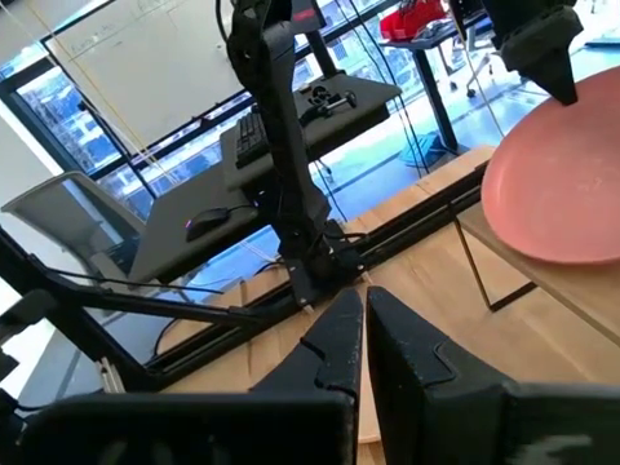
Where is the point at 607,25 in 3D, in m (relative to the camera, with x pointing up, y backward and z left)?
(1.529, -2.978, -2.194)

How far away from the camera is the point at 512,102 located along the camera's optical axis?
2.80 meters

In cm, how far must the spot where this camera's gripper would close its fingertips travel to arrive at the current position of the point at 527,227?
31.2

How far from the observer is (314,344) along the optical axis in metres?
0.07

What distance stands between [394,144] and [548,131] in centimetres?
292.8

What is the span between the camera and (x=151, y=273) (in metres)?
0.97

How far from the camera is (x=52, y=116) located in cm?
312.8

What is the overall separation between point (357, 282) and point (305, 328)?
0.11 metres

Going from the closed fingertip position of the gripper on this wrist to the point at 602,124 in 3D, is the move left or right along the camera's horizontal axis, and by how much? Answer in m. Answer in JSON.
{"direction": "right", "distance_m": 0.248}

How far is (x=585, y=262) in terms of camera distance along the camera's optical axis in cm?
29.3

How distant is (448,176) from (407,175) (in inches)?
78.13

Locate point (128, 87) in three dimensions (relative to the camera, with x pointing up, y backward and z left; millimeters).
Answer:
(1007, -2912, 1255)

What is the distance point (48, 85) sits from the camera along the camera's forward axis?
119.14 inches

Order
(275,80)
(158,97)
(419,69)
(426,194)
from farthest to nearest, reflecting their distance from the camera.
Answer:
1. (158,97)
2. (419,69)
3. (426,194)
4. (275,80)

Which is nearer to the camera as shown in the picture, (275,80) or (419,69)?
(275,80)

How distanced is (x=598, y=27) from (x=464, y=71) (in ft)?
3.28

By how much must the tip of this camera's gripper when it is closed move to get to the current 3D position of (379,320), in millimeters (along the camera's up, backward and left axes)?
(1, 25, 0)

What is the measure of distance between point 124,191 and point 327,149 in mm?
2798

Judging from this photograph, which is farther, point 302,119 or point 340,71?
point 340,71

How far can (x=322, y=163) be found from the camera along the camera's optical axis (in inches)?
134.68

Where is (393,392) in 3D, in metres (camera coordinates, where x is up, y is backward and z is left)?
(-0.029, -0.074, -0.015)

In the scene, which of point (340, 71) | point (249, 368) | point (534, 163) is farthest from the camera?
point (340, 71)

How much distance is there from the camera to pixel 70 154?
10.687 ft

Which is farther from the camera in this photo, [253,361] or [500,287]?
[253,361]

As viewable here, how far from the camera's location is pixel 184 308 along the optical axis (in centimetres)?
66.8

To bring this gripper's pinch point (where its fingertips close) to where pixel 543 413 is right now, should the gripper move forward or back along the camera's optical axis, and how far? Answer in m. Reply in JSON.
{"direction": "back", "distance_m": 0.075}

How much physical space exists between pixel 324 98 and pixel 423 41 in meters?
1.42
